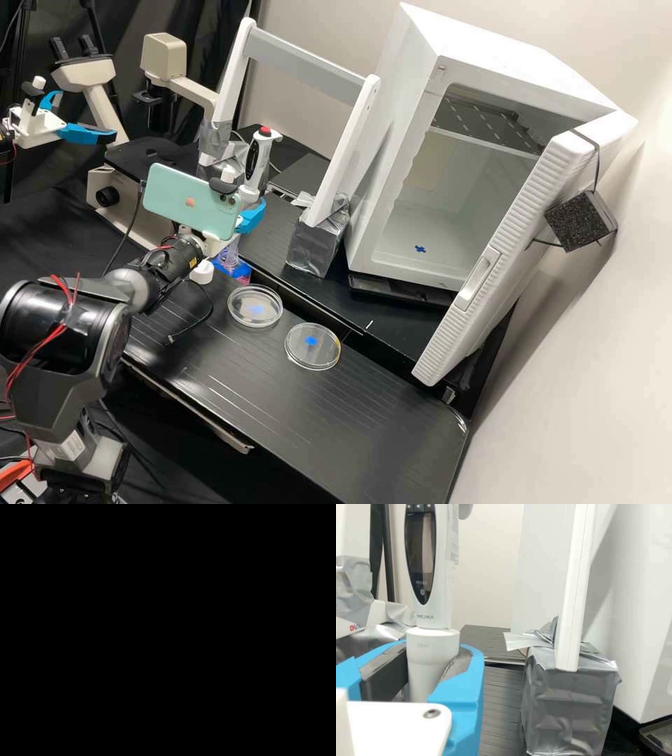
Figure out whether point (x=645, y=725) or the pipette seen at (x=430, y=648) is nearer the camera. pipette seen at (x=430, y=648)
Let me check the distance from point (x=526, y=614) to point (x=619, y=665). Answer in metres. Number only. 0.243
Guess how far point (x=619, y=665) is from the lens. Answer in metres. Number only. 0.288
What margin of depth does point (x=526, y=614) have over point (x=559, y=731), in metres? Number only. 0.232
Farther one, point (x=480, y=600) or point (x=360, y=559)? point (x=480, y=600)
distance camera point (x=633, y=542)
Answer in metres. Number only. 0.266
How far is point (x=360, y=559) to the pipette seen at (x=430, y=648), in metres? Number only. 0.235
